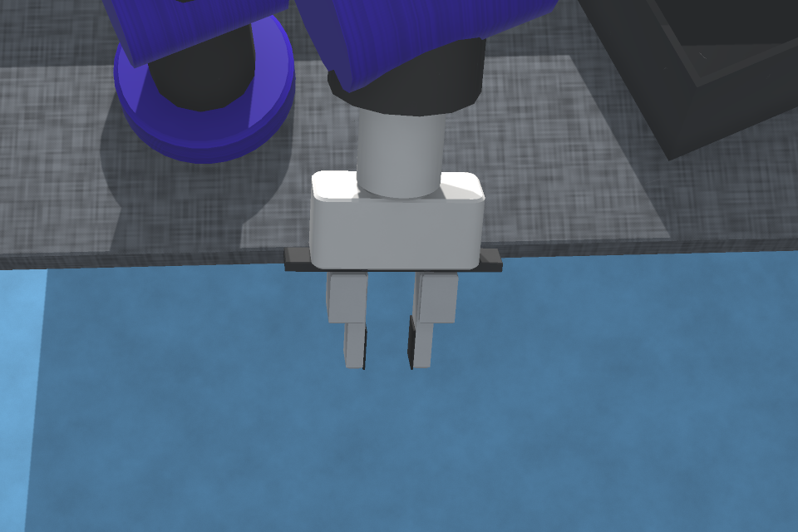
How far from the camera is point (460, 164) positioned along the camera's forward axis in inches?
49.09

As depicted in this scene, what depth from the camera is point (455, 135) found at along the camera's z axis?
1.26m

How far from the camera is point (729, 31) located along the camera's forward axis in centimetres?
128.7

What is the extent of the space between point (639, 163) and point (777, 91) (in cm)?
11.4

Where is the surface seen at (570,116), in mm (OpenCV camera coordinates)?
(131, -114, 1262)

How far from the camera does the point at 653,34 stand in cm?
117.4

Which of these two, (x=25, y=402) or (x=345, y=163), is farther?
(x=25, y=402)

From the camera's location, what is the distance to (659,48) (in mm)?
1175

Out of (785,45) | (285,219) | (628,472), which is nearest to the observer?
(785,45)

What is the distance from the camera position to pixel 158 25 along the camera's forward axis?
1.07m

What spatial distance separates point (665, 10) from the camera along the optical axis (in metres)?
1.29

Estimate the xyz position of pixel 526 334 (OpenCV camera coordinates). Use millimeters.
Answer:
(146, 79, 1903)

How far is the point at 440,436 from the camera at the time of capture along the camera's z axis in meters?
1.86

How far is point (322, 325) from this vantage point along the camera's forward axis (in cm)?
190.4

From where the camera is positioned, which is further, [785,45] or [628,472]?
[628,472]

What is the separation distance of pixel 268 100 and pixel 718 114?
1.082 ft

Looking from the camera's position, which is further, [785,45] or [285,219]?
[285,219]

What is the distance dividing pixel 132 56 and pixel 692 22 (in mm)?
457

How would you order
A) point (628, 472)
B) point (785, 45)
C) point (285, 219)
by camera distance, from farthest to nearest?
point (628, 472) > point (285, 219) > point (785, 45)

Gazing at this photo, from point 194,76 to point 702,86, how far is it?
1.163ft

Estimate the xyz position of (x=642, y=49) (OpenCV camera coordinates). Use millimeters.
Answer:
(177, -158, 1208)

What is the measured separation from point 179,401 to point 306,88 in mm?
690

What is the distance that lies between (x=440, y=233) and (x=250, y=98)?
0.39 metres
